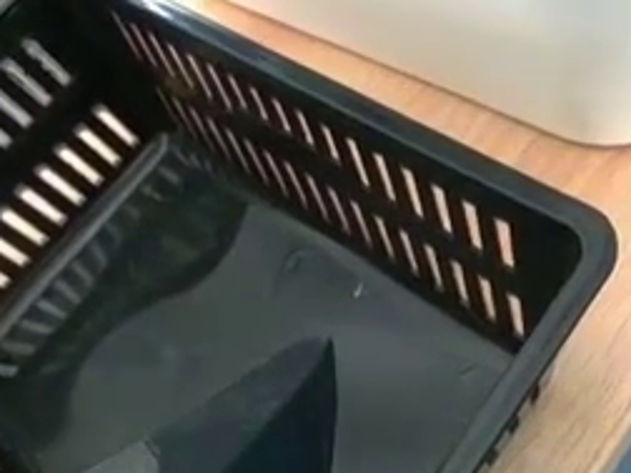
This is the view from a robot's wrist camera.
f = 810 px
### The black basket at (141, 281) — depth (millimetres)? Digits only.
211

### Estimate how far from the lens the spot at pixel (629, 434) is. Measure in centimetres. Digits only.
15.6

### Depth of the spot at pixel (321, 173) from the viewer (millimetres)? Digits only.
168

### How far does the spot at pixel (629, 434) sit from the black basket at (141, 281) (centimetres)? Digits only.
12.3

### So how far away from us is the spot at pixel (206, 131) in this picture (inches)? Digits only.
8.0

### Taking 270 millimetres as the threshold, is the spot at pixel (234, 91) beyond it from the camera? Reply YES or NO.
NO.

